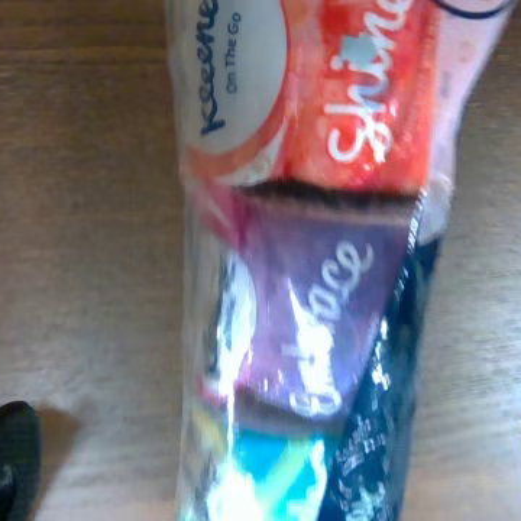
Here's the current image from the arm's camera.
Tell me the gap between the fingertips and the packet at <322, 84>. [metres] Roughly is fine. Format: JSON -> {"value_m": 0.07}
